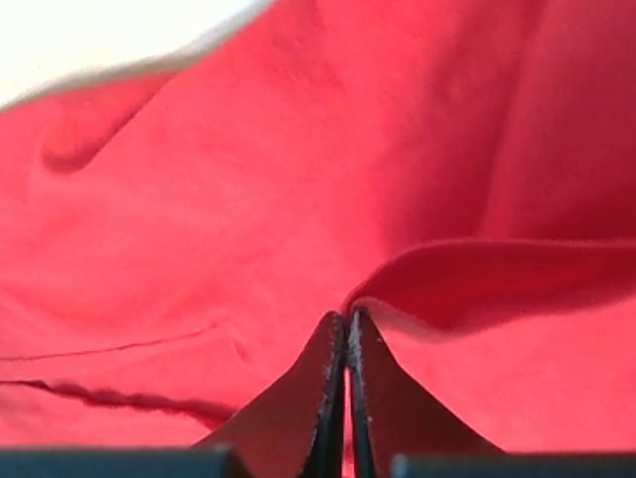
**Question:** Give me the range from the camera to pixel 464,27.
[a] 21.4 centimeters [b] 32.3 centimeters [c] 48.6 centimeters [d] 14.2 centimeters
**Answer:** d

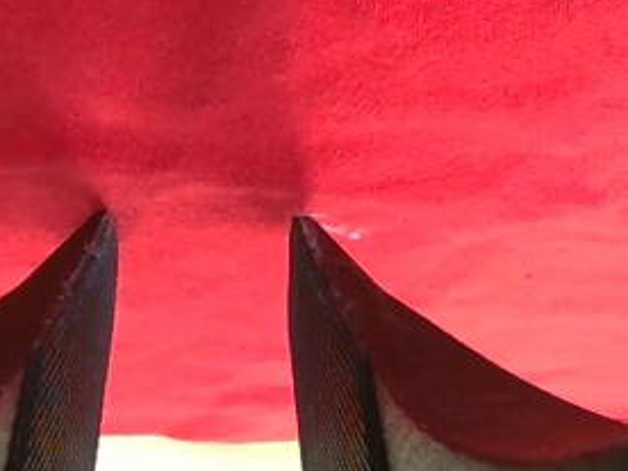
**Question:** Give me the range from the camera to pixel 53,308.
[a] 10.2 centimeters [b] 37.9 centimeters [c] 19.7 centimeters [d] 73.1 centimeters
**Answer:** a

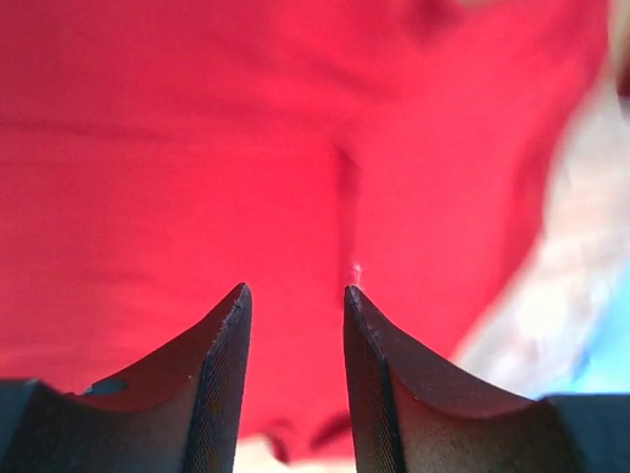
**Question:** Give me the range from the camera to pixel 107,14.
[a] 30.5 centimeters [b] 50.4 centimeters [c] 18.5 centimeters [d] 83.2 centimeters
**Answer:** c

